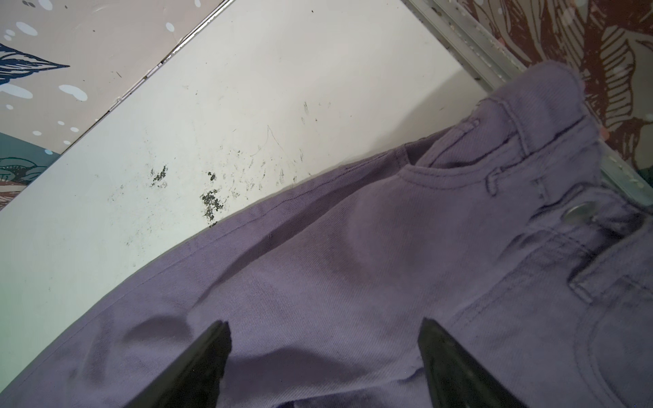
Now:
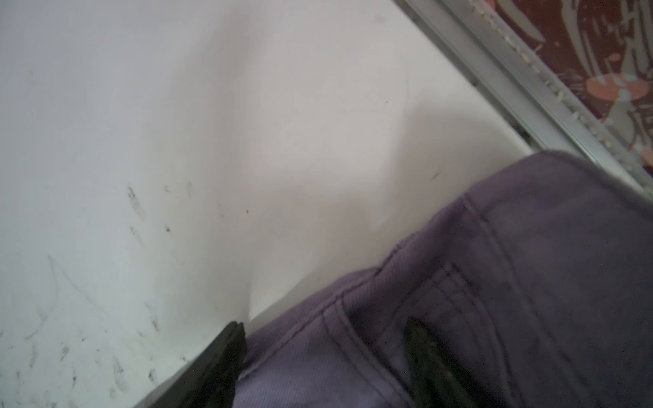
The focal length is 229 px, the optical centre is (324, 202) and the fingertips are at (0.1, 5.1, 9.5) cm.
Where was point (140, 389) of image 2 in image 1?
[288, 183]
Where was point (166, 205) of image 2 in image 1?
[318, 110]
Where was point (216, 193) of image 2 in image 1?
[339, 107]
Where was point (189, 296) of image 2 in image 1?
[318, 148]
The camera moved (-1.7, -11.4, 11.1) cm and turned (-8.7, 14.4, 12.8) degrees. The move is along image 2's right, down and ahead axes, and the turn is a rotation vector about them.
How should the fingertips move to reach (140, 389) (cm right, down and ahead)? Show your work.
Match in image 1: (288, 183)
Lens distortion: small
With the camera's turn undone = (288, 183) rotated by (8.7, -14.4, -12.8) degrees = (216, 161)
Shift in y = 161 - 389 = -228 px
Pixels from centre = 161 - 202 = -41 px
Depth = (focal length * move down - pixels from centre * move ahead) / shift = (229 * (-11.4) - (-41) * 11.1) / (-228) = (-2610.6 - (-455.1)) / (-228) = -2155.5 / (-228) = 9.5 cm
Right of the camera ≈ -7.6 cm
Down from the camera ≈ 7.2 cm
From the fingertips = (right, down, depth) - fingertips = (-7.6, 7.2, 9.5) - (0.1, 5.1, 9.5) = (-7.7, 2.1, 0.0) cm
Between the fingers? no
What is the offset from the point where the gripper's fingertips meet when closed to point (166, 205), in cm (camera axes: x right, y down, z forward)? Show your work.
Match in image 1: (318, 110)
Lens distortion: small, but non-square pixels can throw off triangulation
Depth by eye ≈ 10.1 cm
Right of the camera = (x - centre x) * depth / focal length = (166 - 324) * 10.1 / 229 = -7.0 cm
Down from the camera = (y - centre y) * depth / focal length = (205 - 202) * 10.1 / 229 = 0.1 cm
From the fingertips = (right, down, depth) - fingertips = (-7.0, 0.1, 10.1) - (0.1, 5.1, 9.5) = (-7.1, -5.0, 0.6) cm
Between the fingers? no
